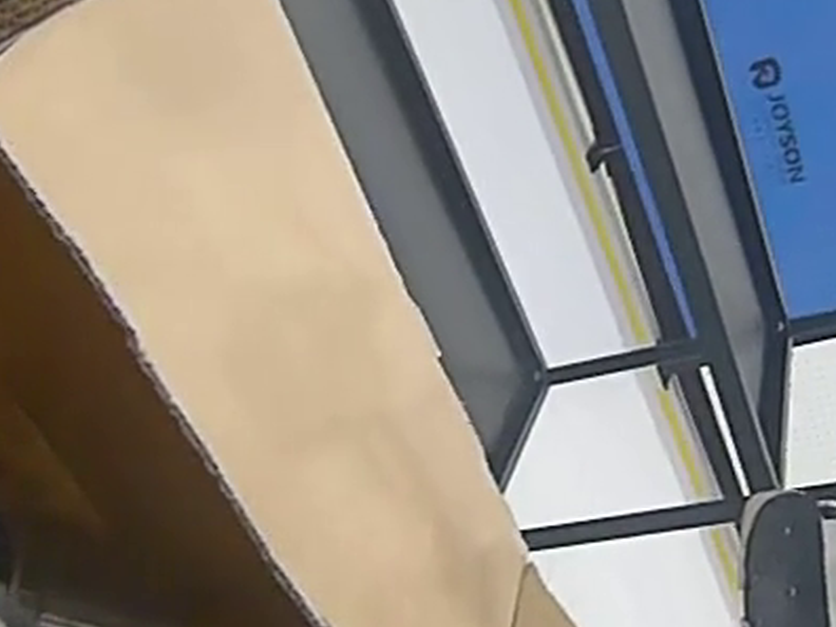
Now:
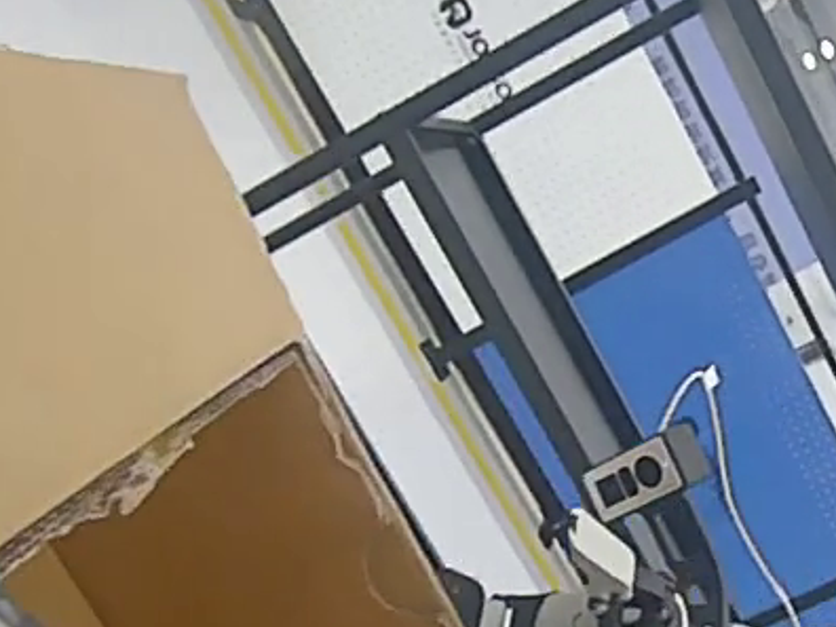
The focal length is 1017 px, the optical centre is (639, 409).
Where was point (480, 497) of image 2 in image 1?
[533, 108]
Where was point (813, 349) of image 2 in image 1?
out of view
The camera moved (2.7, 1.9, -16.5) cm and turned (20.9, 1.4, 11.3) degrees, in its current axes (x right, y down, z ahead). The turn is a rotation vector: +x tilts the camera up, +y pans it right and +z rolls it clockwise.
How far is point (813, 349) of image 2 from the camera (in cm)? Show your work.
In image 1: out of view, so can't triangulate
Depth ≈ 325.7 cm
